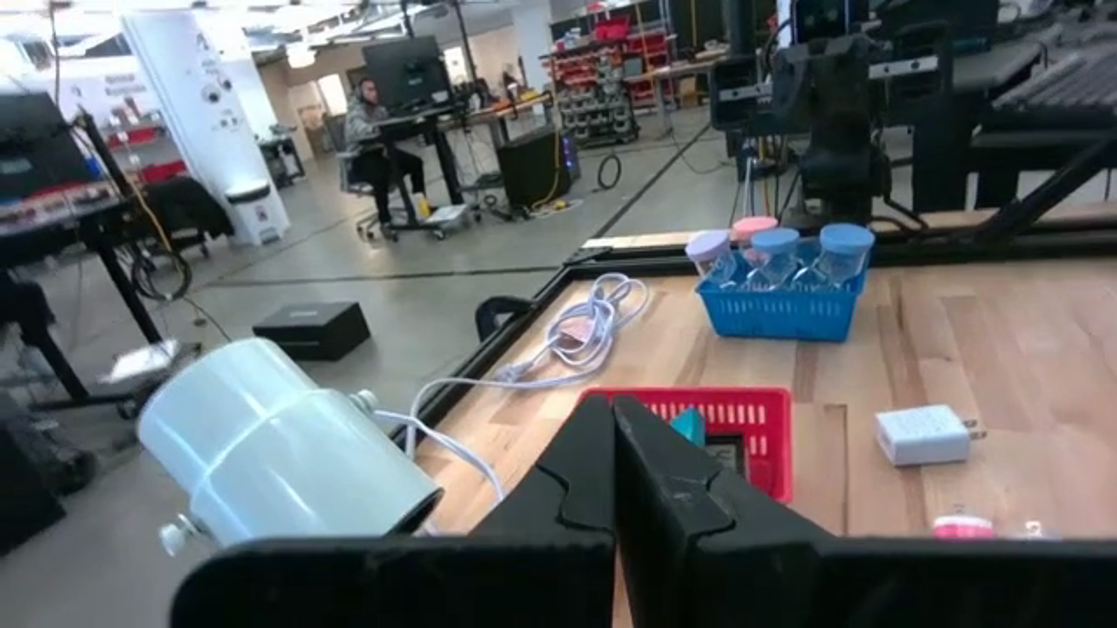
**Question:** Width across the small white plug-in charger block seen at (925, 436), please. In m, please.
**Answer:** About 0.038 meters

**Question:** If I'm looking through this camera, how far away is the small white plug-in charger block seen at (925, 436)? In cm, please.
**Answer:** About 37.0 centimeters

